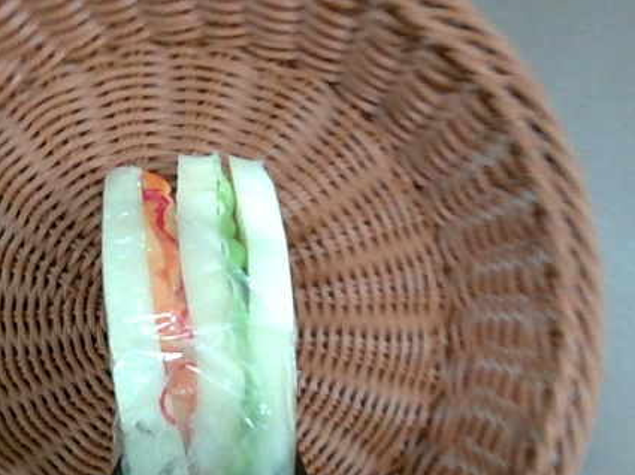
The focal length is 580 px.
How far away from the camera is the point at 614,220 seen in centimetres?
25.8

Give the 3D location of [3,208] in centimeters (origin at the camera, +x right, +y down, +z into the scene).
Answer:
(-12.4, -1.2, 21.9)

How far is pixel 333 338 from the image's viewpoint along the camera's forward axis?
0.231 meters

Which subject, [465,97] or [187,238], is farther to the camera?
[465,97]

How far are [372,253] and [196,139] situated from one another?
81 millimetres

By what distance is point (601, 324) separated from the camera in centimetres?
19.7

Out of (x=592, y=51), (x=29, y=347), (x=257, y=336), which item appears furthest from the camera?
(x=592, y=51)

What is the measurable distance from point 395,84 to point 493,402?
12.1cm

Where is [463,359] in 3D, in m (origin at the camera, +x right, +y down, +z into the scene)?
(0.057, 0.048, 0.231)

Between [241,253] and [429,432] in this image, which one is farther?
[429,432]

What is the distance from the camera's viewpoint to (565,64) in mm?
254

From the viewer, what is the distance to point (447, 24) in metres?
0.191

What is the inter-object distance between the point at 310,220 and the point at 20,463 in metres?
0.155

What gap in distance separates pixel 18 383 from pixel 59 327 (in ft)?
0.094

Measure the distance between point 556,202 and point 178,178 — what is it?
0.389ft

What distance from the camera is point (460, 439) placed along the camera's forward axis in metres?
0.226

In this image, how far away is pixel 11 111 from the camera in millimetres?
219

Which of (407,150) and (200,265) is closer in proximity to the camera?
(200,265)

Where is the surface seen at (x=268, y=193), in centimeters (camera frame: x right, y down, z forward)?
(-1.4, -1.2, 16.3)

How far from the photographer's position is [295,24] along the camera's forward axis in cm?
21.2

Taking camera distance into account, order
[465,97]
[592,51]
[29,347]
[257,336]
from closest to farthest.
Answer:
[257,336]
[465,97]
[29,347]
[592,51]

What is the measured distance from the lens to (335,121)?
0.229 metres

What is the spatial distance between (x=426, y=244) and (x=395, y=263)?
0.015m
